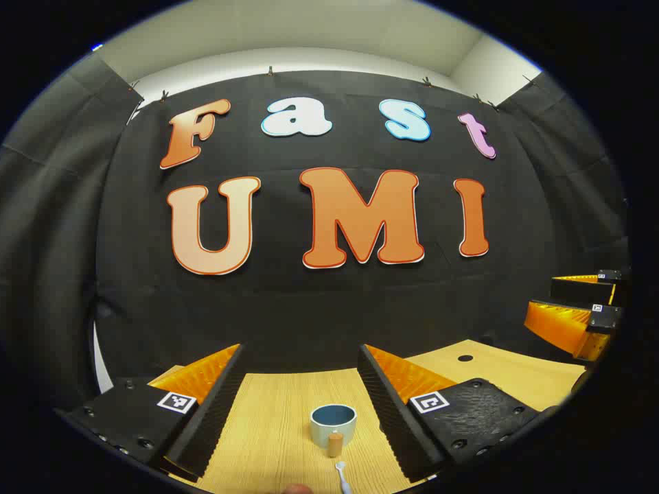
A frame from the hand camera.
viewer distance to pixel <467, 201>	635 mm
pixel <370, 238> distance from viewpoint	637 mm
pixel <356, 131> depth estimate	645 mm
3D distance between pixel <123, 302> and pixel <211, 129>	809 mm
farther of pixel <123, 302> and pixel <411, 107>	pixel <411, 107>
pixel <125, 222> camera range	538 mm
